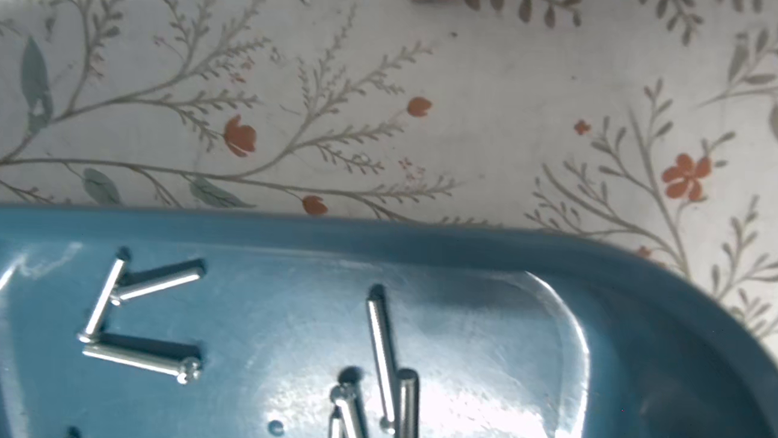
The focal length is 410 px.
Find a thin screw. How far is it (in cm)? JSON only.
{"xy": [184, 369], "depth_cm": 14.3}
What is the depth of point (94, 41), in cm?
13.5
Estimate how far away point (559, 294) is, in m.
0.13
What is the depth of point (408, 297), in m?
0.13
